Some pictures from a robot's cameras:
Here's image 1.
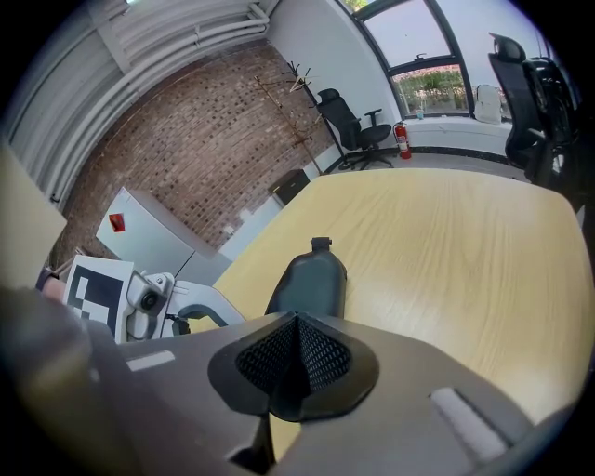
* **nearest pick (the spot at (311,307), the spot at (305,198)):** The spot at (311,307)
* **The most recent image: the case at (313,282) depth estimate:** 131 millimetres
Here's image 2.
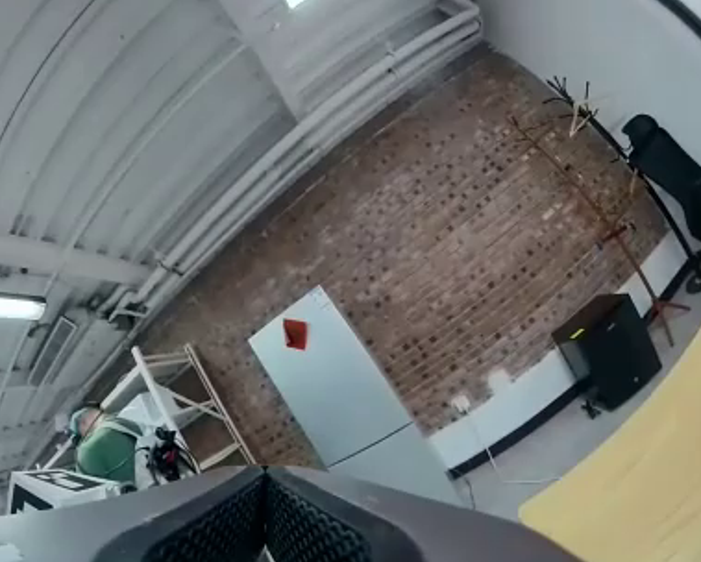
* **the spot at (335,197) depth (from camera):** 2142 millimetres
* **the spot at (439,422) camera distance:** 1780 millimetres
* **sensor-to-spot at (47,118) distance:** 791 millimetres
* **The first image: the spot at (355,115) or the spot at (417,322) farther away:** The spot at (355,115)
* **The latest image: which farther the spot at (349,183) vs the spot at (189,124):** The spot at (349,183)
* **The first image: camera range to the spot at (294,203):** 394 millimetres
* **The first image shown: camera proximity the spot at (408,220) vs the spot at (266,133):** The spot at (408,220)
